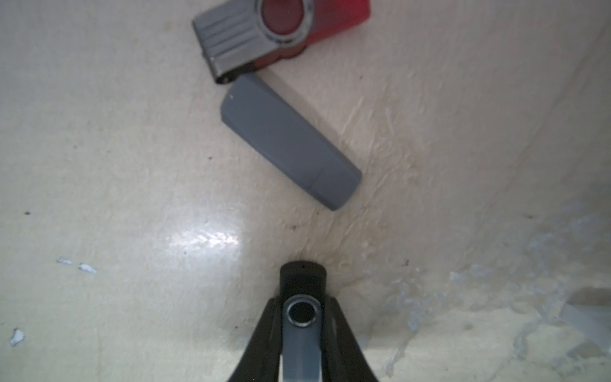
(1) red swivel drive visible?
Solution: yes
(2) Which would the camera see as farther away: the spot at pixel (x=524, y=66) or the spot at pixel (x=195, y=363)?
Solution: the spot at pixel (x=195, y=363)
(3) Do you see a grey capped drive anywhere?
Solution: yes
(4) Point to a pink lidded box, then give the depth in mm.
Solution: pink lidded box not visible
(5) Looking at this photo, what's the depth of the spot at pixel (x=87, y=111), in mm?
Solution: about 79 mm
